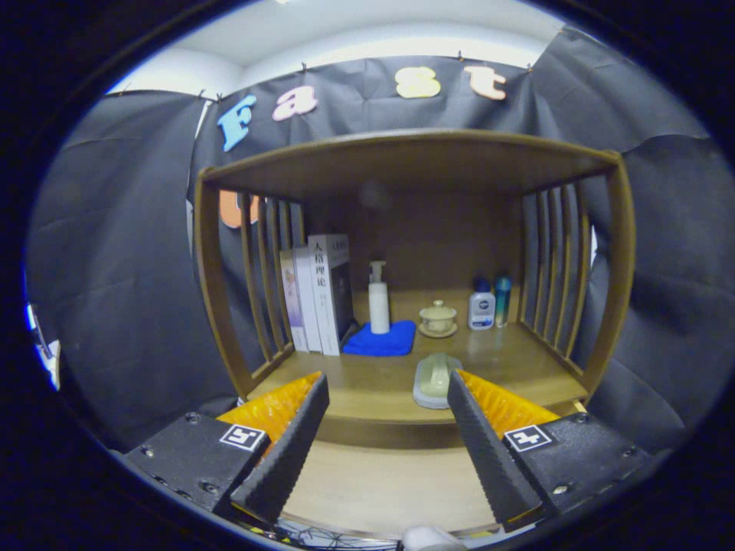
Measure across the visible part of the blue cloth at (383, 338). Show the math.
Physical size ≈ 13.3 cm
Opposite edges: (348, 341), (413, 337)
Size in pixels = √((413 - 348)² + (341 - 337)²) = 65 px
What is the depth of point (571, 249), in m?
0.33
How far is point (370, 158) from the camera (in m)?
0.26
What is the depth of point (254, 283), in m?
0.37
